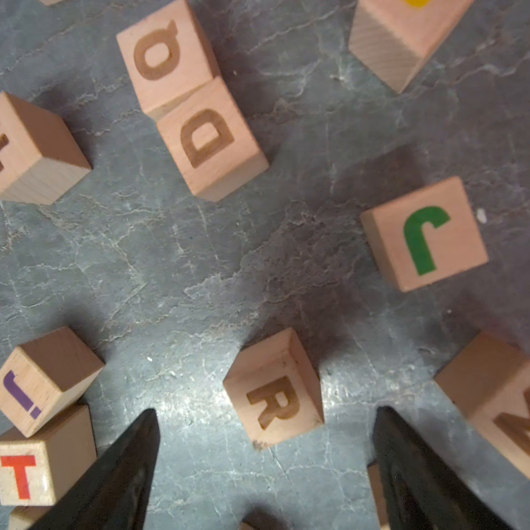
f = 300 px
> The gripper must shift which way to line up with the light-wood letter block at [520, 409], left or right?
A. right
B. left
A
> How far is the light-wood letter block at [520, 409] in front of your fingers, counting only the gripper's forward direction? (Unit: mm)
8 millimeters
